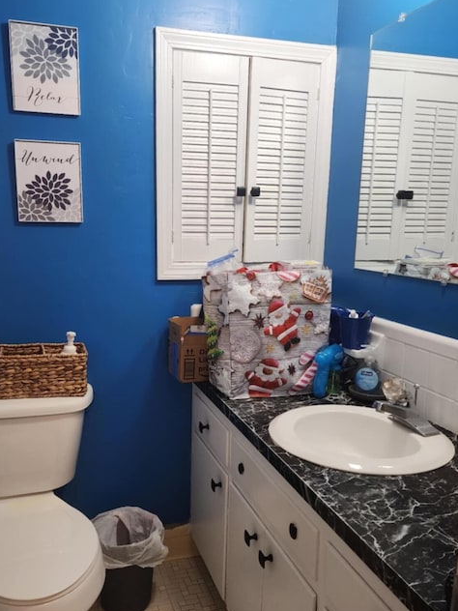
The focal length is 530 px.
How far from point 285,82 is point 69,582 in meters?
1.84

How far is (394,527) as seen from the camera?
3.28 ft

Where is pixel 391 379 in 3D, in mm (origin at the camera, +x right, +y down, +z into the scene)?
(513, 235, 1684)

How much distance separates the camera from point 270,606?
1399 mm

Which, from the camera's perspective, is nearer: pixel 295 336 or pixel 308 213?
pixel 295 336

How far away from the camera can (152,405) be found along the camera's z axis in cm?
212

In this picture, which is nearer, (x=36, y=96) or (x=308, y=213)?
(x=36, y=96)

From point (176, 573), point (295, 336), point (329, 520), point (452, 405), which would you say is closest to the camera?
point (329, 520)

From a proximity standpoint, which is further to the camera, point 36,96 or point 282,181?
point 282,181

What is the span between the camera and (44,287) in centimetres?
192

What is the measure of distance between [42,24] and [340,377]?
154 centimetres

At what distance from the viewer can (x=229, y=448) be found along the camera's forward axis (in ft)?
5.54

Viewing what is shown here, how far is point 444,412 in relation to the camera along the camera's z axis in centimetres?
150

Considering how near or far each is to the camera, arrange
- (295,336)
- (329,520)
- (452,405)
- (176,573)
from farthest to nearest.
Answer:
(176,573) → (295,336) → (452,405) → (329,520)

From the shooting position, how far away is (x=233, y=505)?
1.67 m

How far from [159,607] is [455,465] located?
1276 mm

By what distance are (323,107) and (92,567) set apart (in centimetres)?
181

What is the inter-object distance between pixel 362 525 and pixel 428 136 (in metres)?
1.14

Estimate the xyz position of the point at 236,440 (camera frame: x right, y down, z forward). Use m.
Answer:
(0.02, 0.42, 1.62)

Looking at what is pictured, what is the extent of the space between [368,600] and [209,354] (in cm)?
103

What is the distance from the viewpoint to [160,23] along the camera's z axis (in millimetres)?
1903

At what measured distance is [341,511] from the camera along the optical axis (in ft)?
3.45

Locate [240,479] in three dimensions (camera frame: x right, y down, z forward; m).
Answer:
(0.03, 0.53, 1.60)
